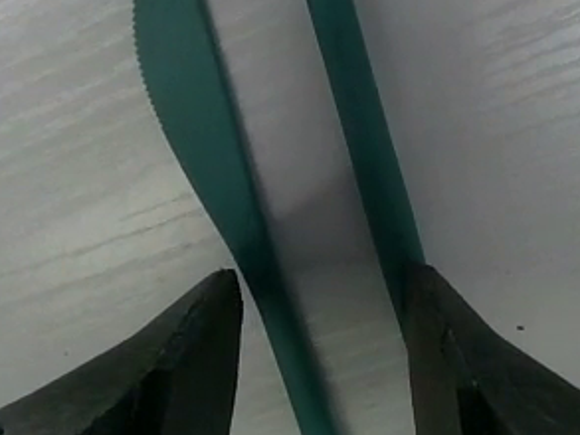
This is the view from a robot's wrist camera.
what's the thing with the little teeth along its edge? a teal knife
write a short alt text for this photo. two teal utensils lie on a pale wood-grain surface with dark gripper fingers reaching in from below.
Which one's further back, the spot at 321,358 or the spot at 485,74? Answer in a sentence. The spot at 321,358 is farther.
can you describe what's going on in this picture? a gripper's two dark fingers are over a pale surface with a wood-grain pattern. a teal knife with a serrated edge lies there, and another long, straight teal piece is to its right, with its far end out of view.
